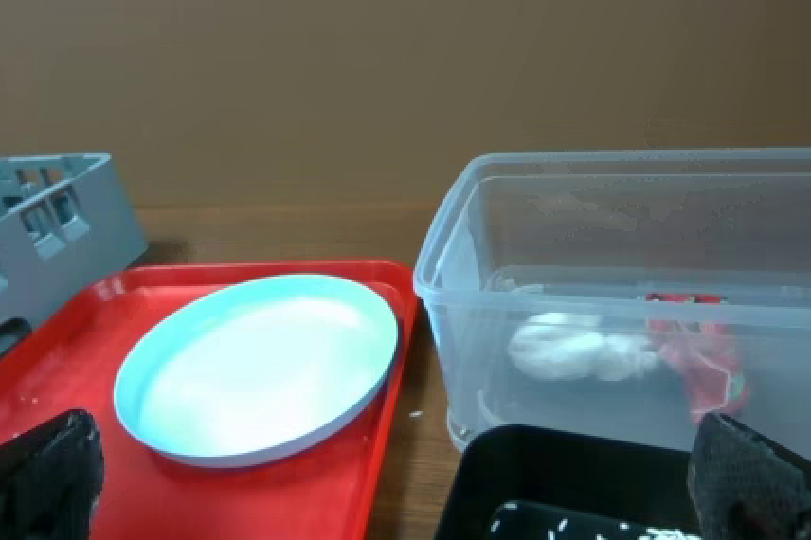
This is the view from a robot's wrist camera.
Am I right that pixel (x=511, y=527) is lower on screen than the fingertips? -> Yes.
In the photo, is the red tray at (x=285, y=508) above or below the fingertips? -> The red tray at (x=285, y=508) appears below the fingertips in the photo.
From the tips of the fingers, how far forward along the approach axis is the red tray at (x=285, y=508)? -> About 14.7cm.
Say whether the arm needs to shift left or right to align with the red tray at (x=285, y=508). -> Going by the photo, left.
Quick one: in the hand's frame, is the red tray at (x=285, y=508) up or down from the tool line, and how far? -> It's 19.1cm down.
